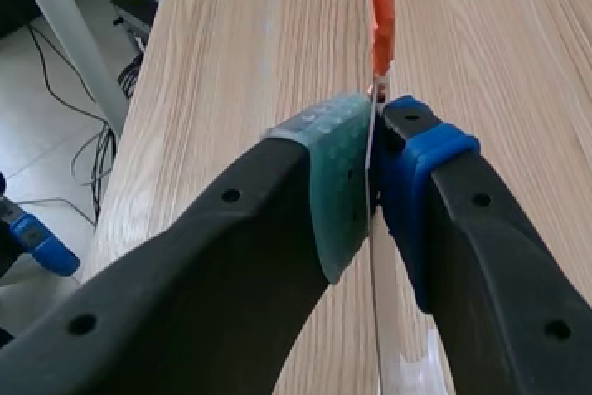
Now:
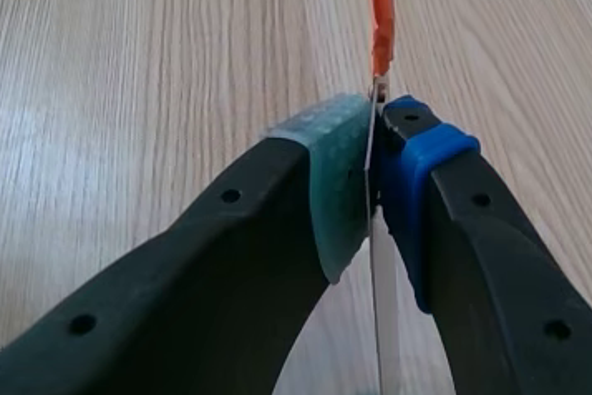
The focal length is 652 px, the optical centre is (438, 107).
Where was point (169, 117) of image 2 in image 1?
hidden
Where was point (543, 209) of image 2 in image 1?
hidden
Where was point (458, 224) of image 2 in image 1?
on the gripper
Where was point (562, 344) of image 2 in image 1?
on the gripper
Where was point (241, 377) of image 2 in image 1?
on the gripper
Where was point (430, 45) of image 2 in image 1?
hidden
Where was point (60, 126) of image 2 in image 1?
hidden
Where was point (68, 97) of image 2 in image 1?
hidden
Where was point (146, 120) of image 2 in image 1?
hidden
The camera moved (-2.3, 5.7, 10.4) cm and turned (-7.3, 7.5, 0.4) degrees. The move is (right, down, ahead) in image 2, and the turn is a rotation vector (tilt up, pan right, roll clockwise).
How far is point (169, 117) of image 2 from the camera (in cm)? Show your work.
Same point in image 1: hidden, so can't triangulate
Depth by eye ≈ 29.7 cm
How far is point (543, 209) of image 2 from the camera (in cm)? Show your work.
Same point in image 1: hidden, so can't triangulate
Depth by eye ≈ 27.1 cm
